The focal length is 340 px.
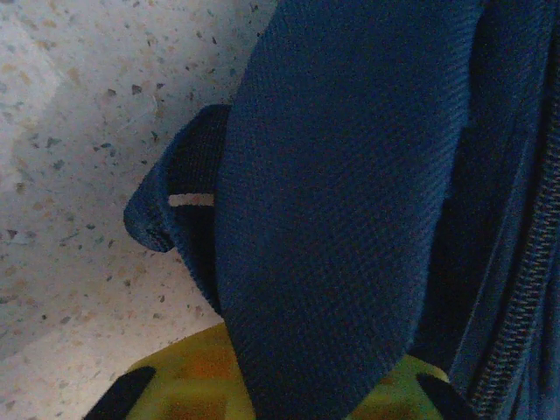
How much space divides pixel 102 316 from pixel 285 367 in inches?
2.64

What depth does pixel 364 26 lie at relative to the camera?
6.1cm

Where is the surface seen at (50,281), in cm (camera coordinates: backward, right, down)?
(-8.6, -5.8, 1.8)

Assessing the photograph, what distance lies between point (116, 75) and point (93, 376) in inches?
3.38

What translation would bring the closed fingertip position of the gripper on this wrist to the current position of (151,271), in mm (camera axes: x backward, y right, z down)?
(-14, -42, -15)

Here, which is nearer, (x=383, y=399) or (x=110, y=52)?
(x=383, y=399)

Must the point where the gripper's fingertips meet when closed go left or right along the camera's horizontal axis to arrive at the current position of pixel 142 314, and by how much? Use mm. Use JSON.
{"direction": "left", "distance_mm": 45}

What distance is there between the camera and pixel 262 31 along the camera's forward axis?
12.0 centimetres

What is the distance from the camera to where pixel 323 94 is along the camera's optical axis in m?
0.062

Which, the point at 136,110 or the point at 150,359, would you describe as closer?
the point at 150,359

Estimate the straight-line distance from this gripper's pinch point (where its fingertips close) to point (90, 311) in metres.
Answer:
0.055

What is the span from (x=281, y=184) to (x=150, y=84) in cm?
5.7

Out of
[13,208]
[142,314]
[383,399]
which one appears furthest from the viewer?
[142,314]

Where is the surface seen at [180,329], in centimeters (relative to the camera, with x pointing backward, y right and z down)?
(-12.0, -3.5, 4.2)

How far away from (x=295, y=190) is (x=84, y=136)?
5.9 centimetres

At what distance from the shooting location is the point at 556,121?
0.087 meters

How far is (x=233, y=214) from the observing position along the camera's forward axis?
2.74 inches

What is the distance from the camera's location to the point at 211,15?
0.340 ft

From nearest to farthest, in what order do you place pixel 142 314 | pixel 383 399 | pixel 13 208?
pixel 383 399, pixel 13 208, pixel 142 314

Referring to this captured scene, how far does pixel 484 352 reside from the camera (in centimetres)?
9.2

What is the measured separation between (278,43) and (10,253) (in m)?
0.077

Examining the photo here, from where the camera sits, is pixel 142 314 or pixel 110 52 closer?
pixel 110 52

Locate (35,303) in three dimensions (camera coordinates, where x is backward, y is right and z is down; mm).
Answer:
(-84, -61, 23)

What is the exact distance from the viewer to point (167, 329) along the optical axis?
116 mm

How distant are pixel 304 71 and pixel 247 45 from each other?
61 millimetres

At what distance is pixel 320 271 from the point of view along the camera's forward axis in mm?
56
